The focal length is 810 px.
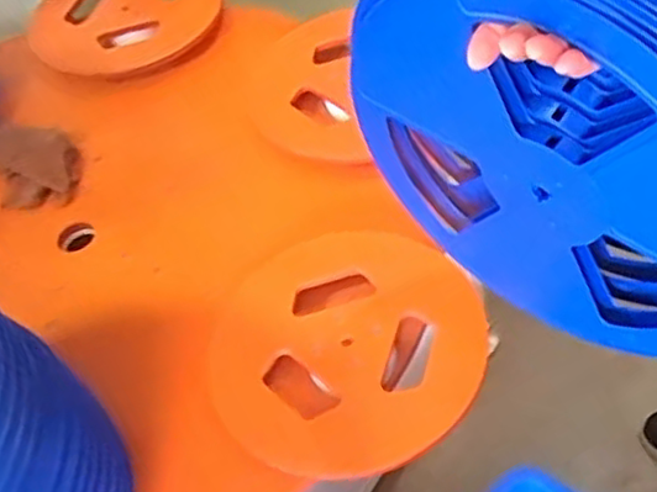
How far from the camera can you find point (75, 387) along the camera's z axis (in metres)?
0.745

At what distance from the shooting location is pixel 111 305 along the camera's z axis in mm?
952

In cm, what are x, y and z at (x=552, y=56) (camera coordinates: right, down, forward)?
(11.8, -10.0, 42.0)

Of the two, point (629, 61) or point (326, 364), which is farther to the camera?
point (326, 364)

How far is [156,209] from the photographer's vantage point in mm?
1036

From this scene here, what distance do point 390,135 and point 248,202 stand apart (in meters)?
0.376

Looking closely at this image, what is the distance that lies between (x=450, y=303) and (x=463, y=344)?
44mm

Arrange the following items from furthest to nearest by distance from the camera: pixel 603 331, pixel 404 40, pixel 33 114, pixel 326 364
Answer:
pixel 33 114 → pixel 326 364 → pixel 603 331 → pixel 404 40

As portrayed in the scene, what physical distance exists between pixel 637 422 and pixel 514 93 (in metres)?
0.878

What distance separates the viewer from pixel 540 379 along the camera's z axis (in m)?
1.224

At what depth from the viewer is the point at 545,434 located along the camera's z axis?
1226 millimetres

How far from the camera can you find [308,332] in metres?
0.818

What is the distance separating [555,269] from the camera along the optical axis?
60.2 centimetres

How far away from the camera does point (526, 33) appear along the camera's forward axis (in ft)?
1.387

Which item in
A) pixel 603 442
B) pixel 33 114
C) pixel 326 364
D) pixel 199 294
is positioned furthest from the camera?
pixel 603 442

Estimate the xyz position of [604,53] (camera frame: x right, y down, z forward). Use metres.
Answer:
(0.148, -0.103, 0.426)

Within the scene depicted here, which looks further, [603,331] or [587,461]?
[587,461]

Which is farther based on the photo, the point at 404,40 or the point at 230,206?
the point at 230,206

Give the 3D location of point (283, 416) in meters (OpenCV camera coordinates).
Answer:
(-0.041, 0.160, 0.766)

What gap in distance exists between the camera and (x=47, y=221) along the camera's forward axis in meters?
1.032

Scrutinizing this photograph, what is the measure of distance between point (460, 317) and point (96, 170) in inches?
21.31

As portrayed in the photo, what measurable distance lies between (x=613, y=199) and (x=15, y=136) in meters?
0.840

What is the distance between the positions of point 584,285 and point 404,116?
0.182 m
